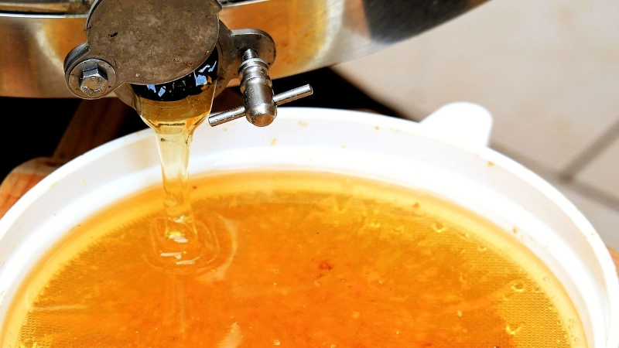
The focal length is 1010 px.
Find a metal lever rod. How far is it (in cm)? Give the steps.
Pixel: (275, 100)
Edge pixels: (208, 122), (311, 88)
Size in the image = √((311 − 208)² + (122 − 88)²) = 108 px
Real size ≈ 5.1 cm
Depth = focal length × real size / size in the image = 1010 × 5.1 / 108 = 47.7 cm
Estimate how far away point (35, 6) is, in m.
0.480
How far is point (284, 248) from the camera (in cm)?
56.6
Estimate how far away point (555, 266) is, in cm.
55.8
